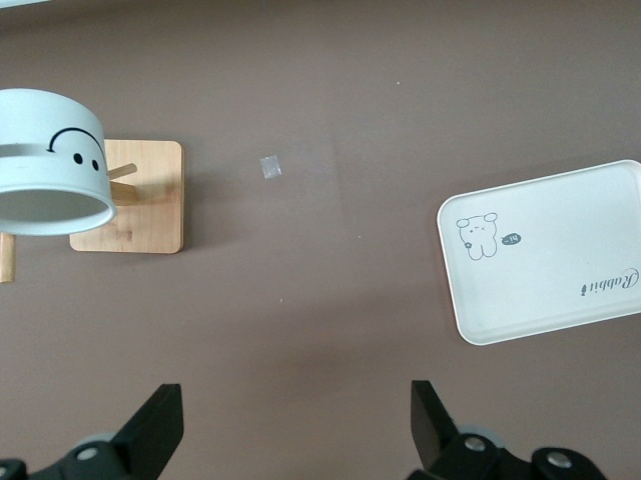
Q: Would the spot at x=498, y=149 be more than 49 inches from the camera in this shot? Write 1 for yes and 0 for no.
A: 0
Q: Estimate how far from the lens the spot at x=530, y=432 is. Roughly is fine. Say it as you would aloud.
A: twenty-two inches
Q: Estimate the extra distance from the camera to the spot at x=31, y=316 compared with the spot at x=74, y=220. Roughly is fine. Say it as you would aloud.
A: nine inches
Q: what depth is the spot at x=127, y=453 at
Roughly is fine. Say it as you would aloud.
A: four inches
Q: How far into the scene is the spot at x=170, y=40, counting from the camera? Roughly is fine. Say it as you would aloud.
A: twenty-one inches
